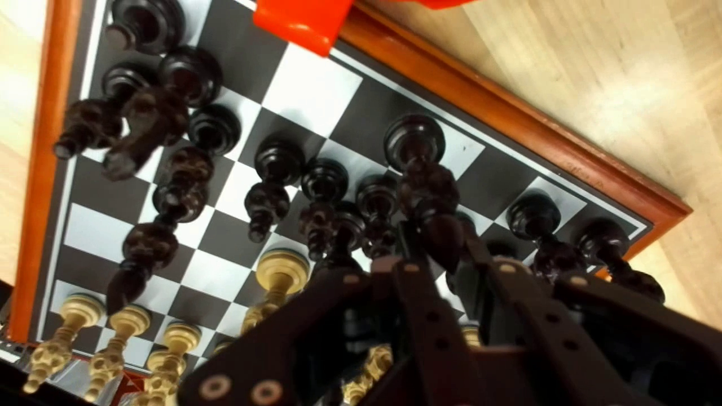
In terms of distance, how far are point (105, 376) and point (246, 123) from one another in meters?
0.200

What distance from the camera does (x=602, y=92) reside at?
23.3cm

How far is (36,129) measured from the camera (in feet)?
0.775

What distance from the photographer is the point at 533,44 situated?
219 millimetres

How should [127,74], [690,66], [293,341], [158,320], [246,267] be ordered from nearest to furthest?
[293,341] → [127,74] → [690,66] → [246,267] → [158,320]

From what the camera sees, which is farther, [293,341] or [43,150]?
[43,150]

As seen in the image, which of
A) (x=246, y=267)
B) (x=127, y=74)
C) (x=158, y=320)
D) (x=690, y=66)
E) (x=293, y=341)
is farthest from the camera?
(x=158, y=320)

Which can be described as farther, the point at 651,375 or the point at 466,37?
the point at 466,37

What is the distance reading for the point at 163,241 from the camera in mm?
210

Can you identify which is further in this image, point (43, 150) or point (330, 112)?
point (43, 150)

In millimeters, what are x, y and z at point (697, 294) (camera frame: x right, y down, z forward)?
(266, 72, 327)

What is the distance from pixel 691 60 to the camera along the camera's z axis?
22.3 cm

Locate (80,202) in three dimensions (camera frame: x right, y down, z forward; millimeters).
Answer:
(-175, 0, 258)

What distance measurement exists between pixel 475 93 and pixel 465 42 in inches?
1.09

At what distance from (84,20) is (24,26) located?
50 millimetres

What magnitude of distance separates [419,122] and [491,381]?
0.451 feet

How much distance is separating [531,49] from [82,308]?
343mm

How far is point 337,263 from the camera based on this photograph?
0.710 ft

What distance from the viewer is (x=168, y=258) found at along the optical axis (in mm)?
212

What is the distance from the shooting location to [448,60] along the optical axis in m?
0.211

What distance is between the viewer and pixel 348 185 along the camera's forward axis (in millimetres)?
243

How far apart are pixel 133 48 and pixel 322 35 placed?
8.4 cm

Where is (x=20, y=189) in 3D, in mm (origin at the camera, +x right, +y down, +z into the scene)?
(-228, -9, 277)
